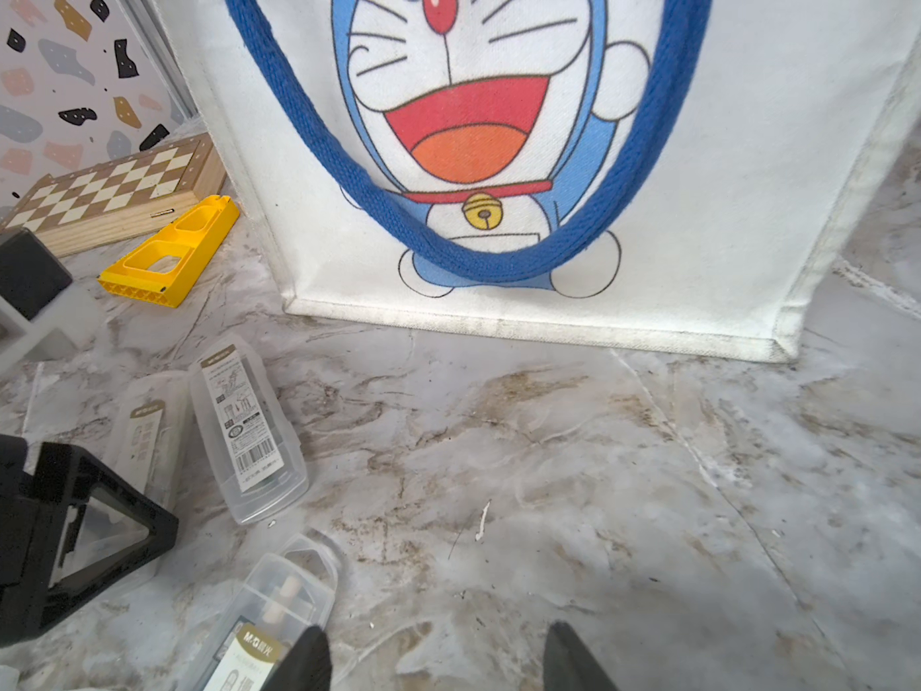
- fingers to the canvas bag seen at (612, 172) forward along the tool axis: 4.3 inches
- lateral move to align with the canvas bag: 2.4 inches to the right
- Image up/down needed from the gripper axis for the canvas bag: Up
